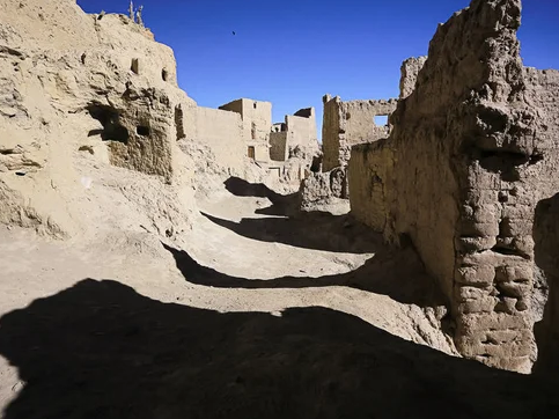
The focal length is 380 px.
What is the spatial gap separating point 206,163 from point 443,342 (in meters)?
15.5

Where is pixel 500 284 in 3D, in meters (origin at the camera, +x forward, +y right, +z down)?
(4.61, 2.59, 0.88)

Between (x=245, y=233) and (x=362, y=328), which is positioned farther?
(x=245, y=233)

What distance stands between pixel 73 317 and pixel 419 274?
4.55 m

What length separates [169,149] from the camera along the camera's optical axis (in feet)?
29.2

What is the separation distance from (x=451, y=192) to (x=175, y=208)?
244 inches

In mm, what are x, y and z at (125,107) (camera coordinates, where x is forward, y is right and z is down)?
(8533, -3593, -2388)

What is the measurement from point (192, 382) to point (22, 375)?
128cm

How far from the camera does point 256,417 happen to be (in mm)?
2428

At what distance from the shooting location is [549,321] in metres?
2.93

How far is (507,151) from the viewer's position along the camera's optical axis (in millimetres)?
4490

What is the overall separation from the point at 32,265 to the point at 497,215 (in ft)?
18.7

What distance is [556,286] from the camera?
2.88 meters

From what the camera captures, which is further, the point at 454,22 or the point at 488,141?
the point at 454,22

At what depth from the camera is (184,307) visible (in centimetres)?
503

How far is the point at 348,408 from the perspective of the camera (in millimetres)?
2394

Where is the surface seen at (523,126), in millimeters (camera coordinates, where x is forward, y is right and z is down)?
(4351, 2710, -924)

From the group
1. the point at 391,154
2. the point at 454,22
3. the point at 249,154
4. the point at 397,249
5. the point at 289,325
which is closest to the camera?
the point at 289,325

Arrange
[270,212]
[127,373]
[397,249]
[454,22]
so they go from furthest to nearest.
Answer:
1. [270,212]
2. [397,249]
3. [454,22]
4. [127,373]

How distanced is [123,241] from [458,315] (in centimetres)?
521

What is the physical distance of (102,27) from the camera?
36.1 ft

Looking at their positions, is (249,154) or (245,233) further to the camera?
(249,154)

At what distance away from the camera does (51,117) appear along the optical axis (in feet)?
19.9
